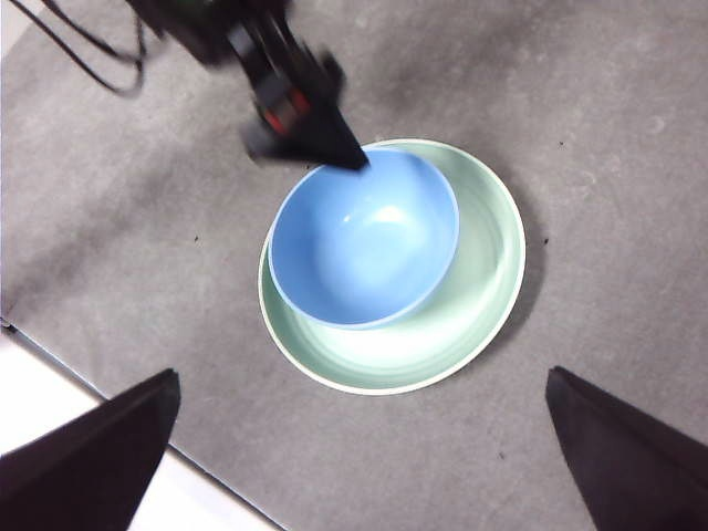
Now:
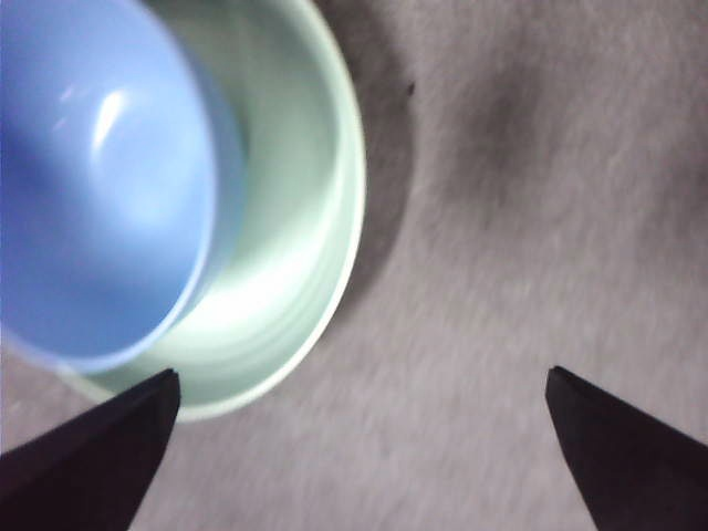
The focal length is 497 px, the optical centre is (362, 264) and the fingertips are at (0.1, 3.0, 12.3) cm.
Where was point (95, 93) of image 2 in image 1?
[377, 205]
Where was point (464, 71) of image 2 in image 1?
[578, 237]
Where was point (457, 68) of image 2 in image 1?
[574, 235]
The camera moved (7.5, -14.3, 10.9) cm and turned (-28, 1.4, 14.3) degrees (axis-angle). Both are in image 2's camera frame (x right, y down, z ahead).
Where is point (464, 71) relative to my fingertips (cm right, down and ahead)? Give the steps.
In image 1: (578, 237)
Lens distortion: small
With the camera's turn undone = (578, 237) rotated by (28, -1.4, -14.3) degrees = (554, -98)
Parallax in y = -98 - 71 = -169 px
Pixels from centre = -98 - 264 = -362 px
Depth = (focal length * move down - pixels from centre * move ahead) / parallax = (497 * (-14.3) - (-362) * 10.9) / (-169) = (-7107.1 - (-3945.8)) / (-169) = -3161.3 / (-169) = 18.7 cm
Right of the camera = (x - centre x) * depth / focal length = (464 - 362) * 18.7 / 497 = 3.8 cm
Down from the camera = (y - centre y) * depth / focal length = (71 - 264) * 18.7 / 497 = -7.3 cm
Offset = (right, down, depth) - fingertips = (3.8, -7.3, 18.7) - (0.1, 3.0, 12.3) = (3.7, -10.3, 6.4) cm
If I closed now, would that point be between the fingertips? no
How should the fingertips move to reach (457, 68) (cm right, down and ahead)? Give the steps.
In image 1: (574, 235)
Lens distortion: small
With the camera's turn undone = (574, 235) rotated by (28, -1.4, -14.3) degrees = (550, -100)
Parallax in y = -100 - 68 = -168 px
Pixels from centre = -100 - 264 = -364 px
Depth = (focal length * move down - pixels from centre * move ahead) / parallax = (497 * (-14.3) - (-364) * 10.9) / (-168) = (-7107.1 - (-3967.6)) / (-168) = -3139.5 / (-168) = 18.7 cm
Right of the camera = (x - centre x) * depth / focal length = (457 - 362) * 18.7 / 497 = 3.6 cm
Down from the camera = (y - centre y) * depth / focal length = (68 - 264) * 18.7 / 497 = -7.4 cm
Offset = (right, down, depth) - fingertips = (3.6, -7.4, 18.7) - (0.1, 3.0, 12.3) = (3.5, -10.4, 6.4) cm
If I closed now, would that point be between the fingertips? no
